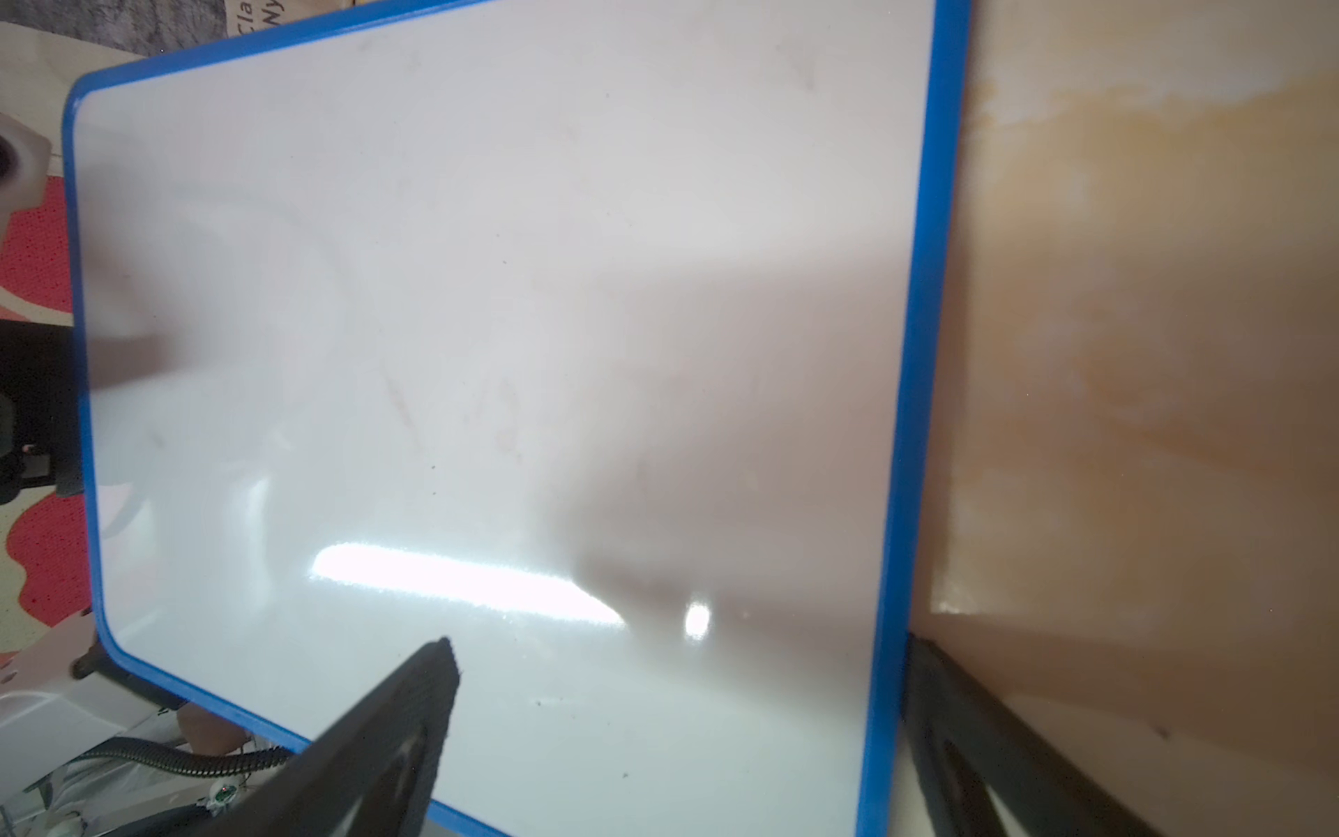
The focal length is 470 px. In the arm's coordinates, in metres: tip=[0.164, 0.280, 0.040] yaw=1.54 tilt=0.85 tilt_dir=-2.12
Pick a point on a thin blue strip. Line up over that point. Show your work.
Thin blue strip: pixel (909, 399)
Spot straight below the gripper: (750, 625)
Error right in the image ≈ 0.032 m
Error up in the image ≈ 0.053 m
Image right, in the arm's axes = (cos(yaw), sin(yaw)) = (cos(1.54), sin(1.54)) = (0.031, 1.000)
Image up, in the arm's axes = (-sin(yaw), cos(yaw)) = (-1.000, 0.031)
Move = error right · image right + error up · image up = 0.032 · (0.031, 1.000) + 0.053 · (-1.000, 0.031) = (-0.052, 0.034) m
Goal = tip + move = (0.164, 0.280) + (-0.052, 0.034) = (0.112, 0.314) m
Length of the move = √((-0.052)² + 0.034²) = 0.062 m
Lined up to begin with (within 0.02 m)? 0.062 ≥ 0.02, so no
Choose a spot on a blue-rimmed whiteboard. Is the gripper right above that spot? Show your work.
Blue-rimmed whiteboard: pixel (509, 271)
Spot straight below the gripper: (750, 625)
Error right in the image ≈ -0.050 m
Error up in the image ≈ 0.081 m
Image right, in the arm's axes = (cos(yaw), sin(yaw)) = (cos(1.54), sin(1.54)) = (0.031, 1.000)
Image up, in the arm's axes = (-sin(yaw), cos(yaw)) = (-1.000, 0.031)
Move = error right · image right + error up · image up = -0.050 · (0.031, 1.000) + 0.081 · (-1.000, 0.031) = (-0.083, -0.047) m
Goal = tip + move = (0.164, 0.280) + (-0.083, -0.047) = (0.081, 0.233) m
Length of the move = √((-0.083)² + (-0.047)²) = 0.095 m
Lined up (within 0.02 m)? 0.095 ≥ 0.02, so no
